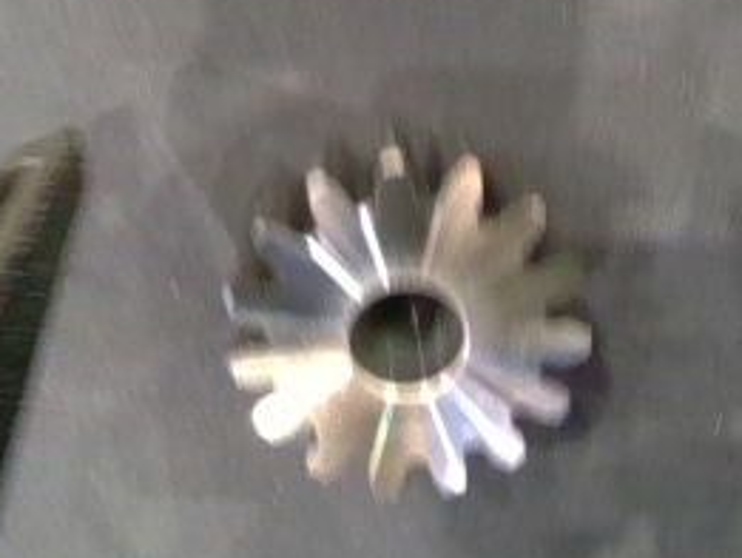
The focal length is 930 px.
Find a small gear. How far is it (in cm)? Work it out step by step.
Position in the image: (402, 334)
Edge pixels: (257, 389), (559, 256)
Apparent size = sqrt((559 - 257)^2 + (389 - 256)^2) = 330 px
Actual size ≈ 5.4 cm
Depth = focal length * actual size / apparent size = 930 * 5.4 / 330 = 15.2 cm
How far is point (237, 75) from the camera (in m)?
0.145
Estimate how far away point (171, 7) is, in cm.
14.3
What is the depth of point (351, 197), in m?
0.149
